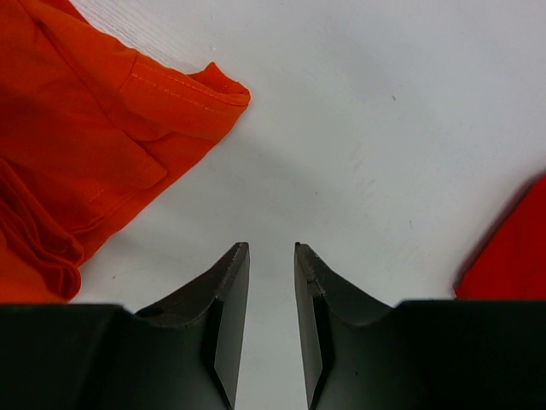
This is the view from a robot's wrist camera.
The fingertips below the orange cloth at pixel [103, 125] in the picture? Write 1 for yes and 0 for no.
1.
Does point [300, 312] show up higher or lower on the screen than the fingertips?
Point [300, 312] is lower in the photo.
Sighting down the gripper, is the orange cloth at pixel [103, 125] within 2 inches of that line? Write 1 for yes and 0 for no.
0
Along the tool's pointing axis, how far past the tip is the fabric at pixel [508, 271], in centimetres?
8.5 centimetres from the fingertips.
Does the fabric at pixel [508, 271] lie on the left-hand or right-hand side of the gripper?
Going by the photo, right.
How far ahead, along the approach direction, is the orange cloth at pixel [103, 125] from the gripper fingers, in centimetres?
Estimated 8.8 centimetres.
